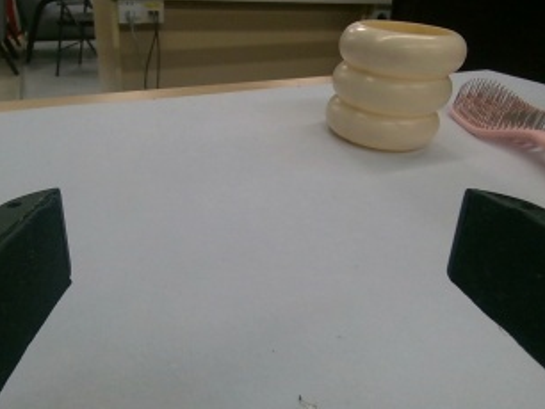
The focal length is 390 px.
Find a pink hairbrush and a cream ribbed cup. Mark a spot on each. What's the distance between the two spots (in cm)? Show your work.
Pink hairbrush: pixel (526, 128), depth ≈ 36.3 cm
Cream ribbed cup: pixel (396, 82), depth ≈ 31.8 cm
Gap across the image ≈ 14.8 cm
Depth gap = 36.3 − 31.8 = 4.5 cm
Straight-line distance = √(gap across the image² + depth gap²) = √(14.8² + 4.5²) = 15.5 cm
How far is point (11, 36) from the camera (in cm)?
347.7
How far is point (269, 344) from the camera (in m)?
0.168
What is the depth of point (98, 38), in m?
1.846
